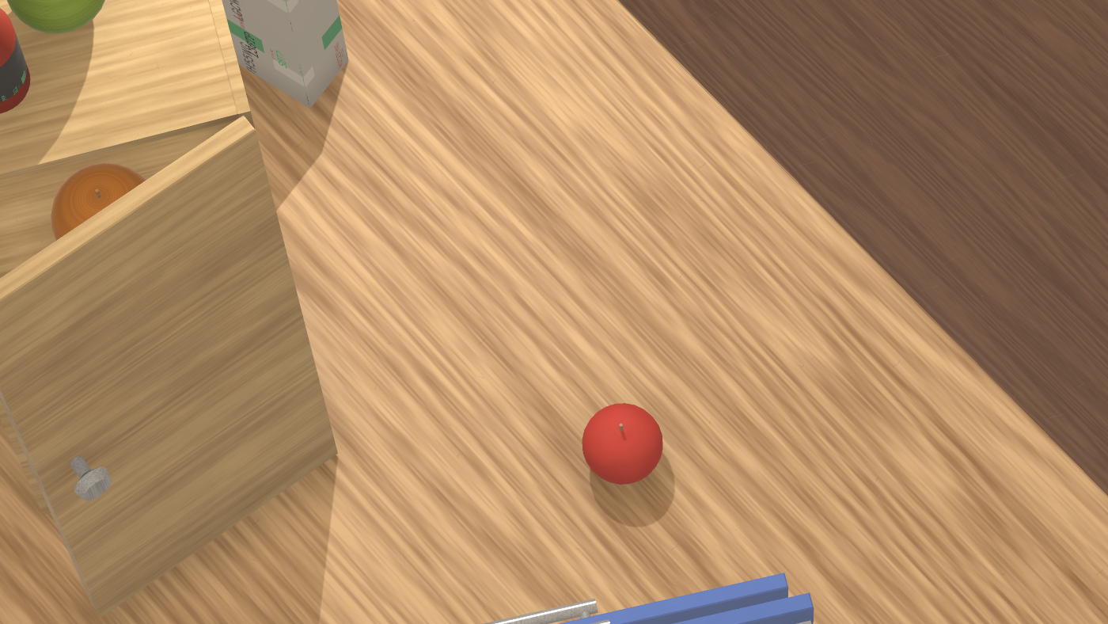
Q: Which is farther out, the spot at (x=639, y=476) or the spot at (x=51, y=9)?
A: spot at (x=639, y=476)
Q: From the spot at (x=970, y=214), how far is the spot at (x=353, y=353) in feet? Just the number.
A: 3.2
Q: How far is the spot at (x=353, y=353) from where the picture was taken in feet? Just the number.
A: 10.8
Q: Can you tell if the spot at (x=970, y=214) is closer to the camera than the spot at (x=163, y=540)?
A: No
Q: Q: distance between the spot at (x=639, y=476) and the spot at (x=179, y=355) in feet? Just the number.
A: 1.5
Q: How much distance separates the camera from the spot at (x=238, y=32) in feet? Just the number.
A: 10.9
